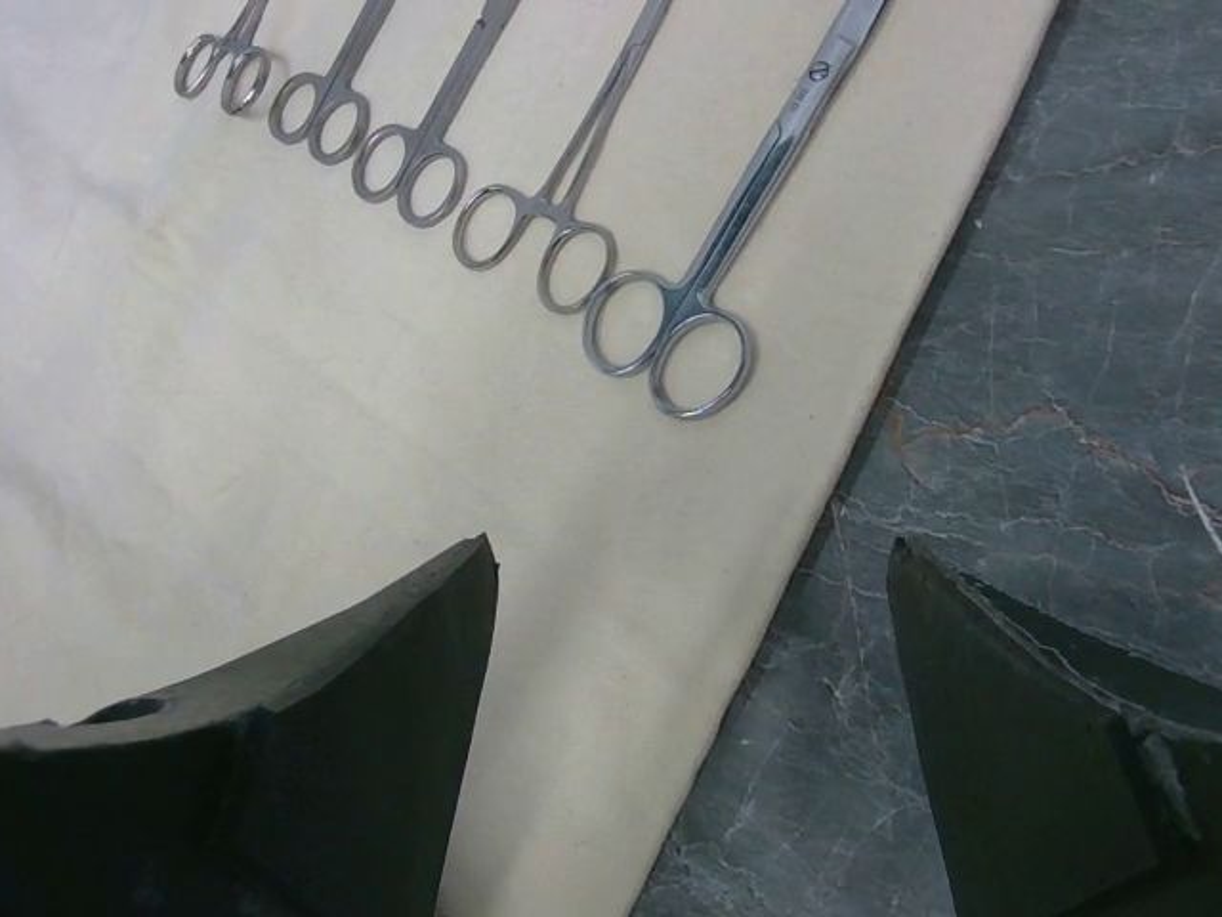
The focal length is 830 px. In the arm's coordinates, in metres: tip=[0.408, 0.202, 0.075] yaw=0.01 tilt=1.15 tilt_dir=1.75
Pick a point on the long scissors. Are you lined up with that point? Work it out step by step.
Long scissors: pixel (424, 142)
Spot straight below the gripper: (782, 580)
Offset right in the image ≈ -0.121 m
Offset up in the image ≈ 0.152 m
Image right, in the arm's axes = (cos(yaw), sin(yaw)) = (cos(0.01), sin(0.01)) = (1.000, 0.010)
Image up, in the arm's axes = (-sin(yaw), cos(yaw)) = (-0.010, 1.000)
Move = offset right × image right + offset up × image up = -0.121 × (1.000, 0.010) + 0.152 × (-0.010, 1.000) = (-0.123, 0.151) m
New position = tip + move = (0.408, 0.202) + (-0.123, 0.151) = (0.285, 0.353) m
Distance to move = √((-0.123)² + 0.151²) = 0.195 m
Lined up (within 0.02 m)? 0.195 ≥ 0.02, so no
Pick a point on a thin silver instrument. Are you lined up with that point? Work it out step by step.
Thin silver instrument: pixel (233, 46)
Spot straight below the gripper: (782, 580)
Offset right in the image ≈ -0.223 m
Offset up in the image ≈ 0.222 m
Image right, in the arm's axes = (cos(yaw), sin(yaw)) = (cos(0.01), sin(0.01)) = (1.000, 0.010)
Image up, in the arm's axes = (-sin(yaw), cos(yaw)) = (-0.010, 1.000)
Move = offset right × image right + offset up × image up = -0.223 × (1.000, 0.010) + 0.222 × (-0.010, 1.000) = (-0.225, 0.220) m
New position = tip + move = (0.408, 0.202) + (-0.225, 0.220) = (0.183, 0.422) m
Distance to move = √((-0.225)² + 0.220²) = 0.315 m
Lined up (within 0.02 m)? 0.315 ≥ 0.02, so no
